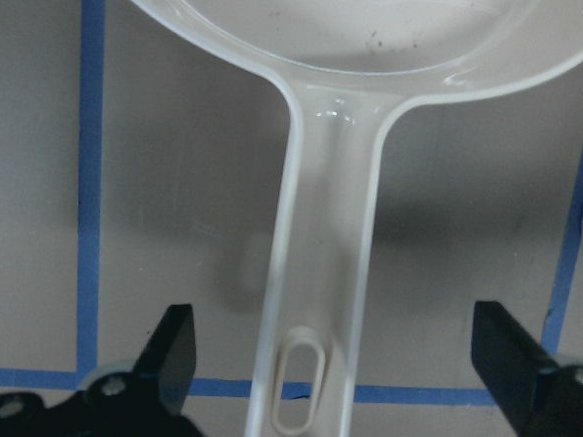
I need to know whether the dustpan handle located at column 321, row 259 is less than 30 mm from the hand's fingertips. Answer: Yes
